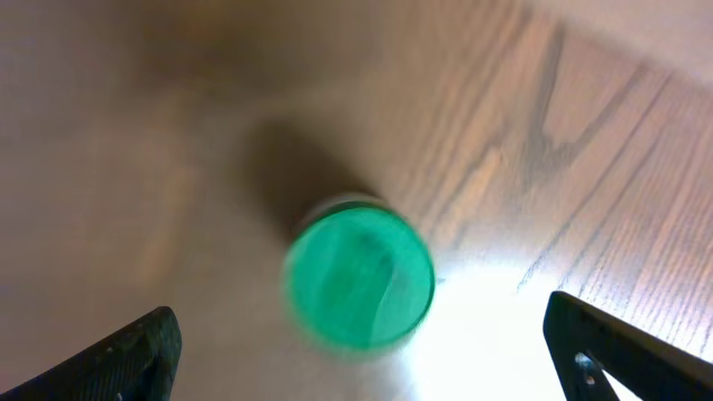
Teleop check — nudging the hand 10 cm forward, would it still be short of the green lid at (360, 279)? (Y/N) N
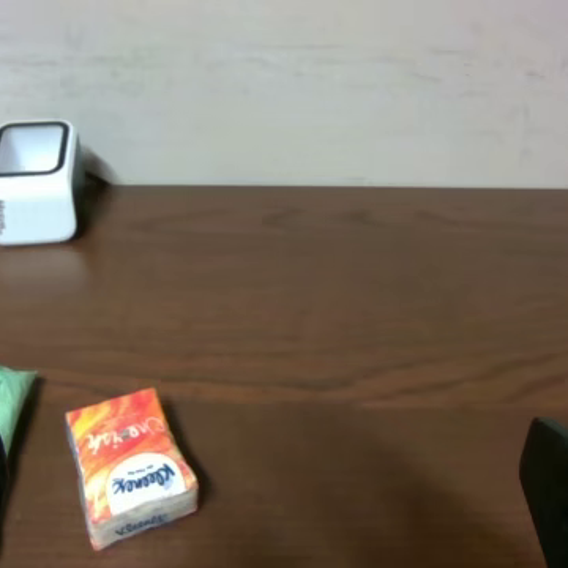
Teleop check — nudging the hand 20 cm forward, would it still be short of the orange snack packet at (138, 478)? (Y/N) N
